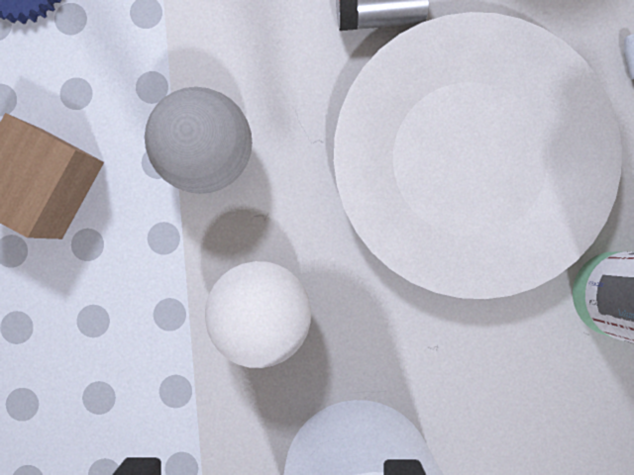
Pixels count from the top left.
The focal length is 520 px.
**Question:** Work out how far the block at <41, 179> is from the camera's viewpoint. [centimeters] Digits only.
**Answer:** 27.5

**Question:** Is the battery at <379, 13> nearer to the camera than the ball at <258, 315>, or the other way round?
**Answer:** ball

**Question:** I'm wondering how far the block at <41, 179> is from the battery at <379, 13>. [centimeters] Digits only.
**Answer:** 20.5

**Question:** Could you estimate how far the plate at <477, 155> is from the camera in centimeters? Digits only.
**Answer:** 30.7

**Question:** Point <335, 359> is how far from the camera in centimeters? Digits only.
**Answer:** 30.8

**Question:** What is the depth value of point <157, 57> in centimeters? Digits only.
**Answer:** 31.4

